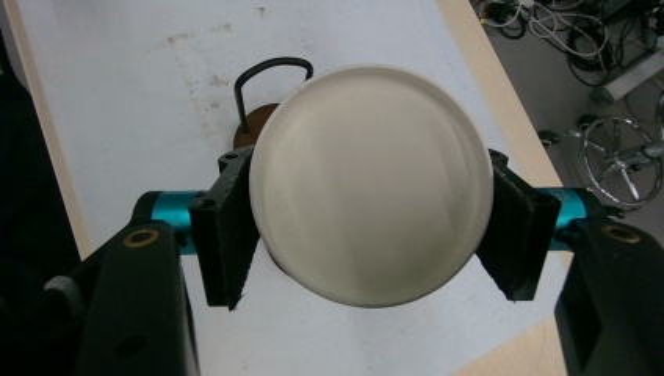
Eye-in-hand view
Question: Report the depth value at the cup at pixel x=371, y=184. Give it in mm.
Answer: 93

Question: Report the depth value at the point at x=132, y=278. Give it in mm.
Answer: 60

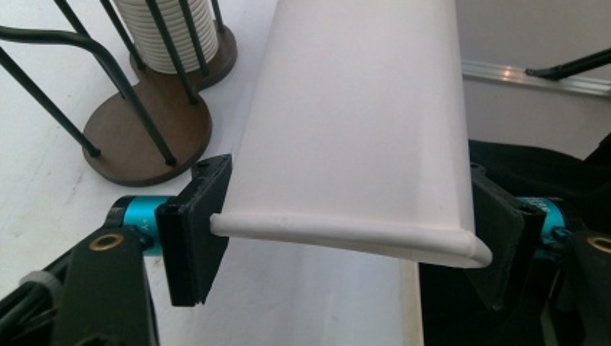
Question: Report the depth value at the cup at pixel x=353, y=121. Give it in mm.
Answer: 83

Question: Report the depth value at the point at x=568, y=144. Give it in mm.
Answer: 1035

